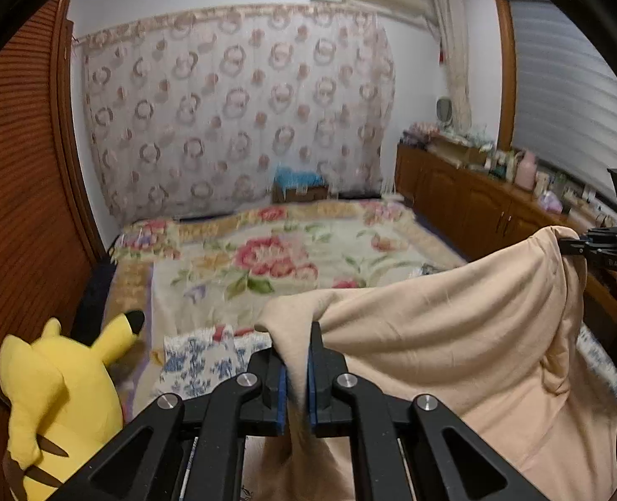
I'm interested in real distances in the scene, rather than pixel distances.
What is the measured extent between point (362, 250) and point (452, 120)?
5.234 ft

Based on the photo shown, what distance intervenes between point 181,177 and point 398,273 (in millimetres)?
1542

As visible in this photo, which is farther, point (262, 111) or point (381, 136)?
point (381, 136)

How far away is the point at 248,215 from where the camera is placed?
117.3 cm

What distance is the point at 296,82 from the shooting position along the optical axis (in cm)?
154.1

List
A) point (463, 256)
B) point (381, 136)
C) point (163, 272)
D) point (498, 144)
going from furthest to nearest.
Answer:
point (381, 136), point (498, 144), point (463, 256), point (163, 272)

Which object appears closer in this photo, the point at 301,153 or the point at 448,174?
the point at 448,174

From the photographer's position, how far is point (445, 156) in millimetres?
1555

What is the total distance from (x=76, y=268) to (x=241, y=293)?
2.163 feet

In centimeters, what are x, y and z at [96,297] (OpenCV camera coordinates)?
(-69.3, 14.1, 62.9)

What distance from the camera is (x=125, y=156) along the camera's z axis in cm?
140.0

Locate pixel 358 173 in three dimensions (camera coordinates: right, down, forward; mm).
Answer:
(394, -615, 1970)

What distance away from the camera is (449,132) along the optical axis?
1.440m

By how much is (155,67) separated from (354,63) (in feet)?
4.593

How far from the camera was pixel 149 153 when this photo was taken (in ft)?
4.800

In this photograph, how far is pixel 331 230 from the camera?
3.594 feet

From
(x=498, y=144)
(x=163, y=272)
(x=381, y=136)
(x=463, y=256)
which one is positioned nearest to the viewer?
(x=163, y=272)

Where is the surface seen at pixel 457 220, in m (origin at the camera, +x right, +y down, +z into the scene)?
(1.009, -0.217, 1.544)

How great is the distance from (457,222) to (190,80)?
202.1 centimetres

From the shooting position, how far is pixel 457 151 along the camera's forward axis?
4.695ft

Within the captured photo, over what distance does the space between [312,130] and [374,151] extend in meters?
0.531

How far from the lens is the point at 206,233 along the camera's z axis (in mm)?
1051

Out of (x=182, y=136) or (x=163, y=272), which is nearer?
(x=163, y=272)
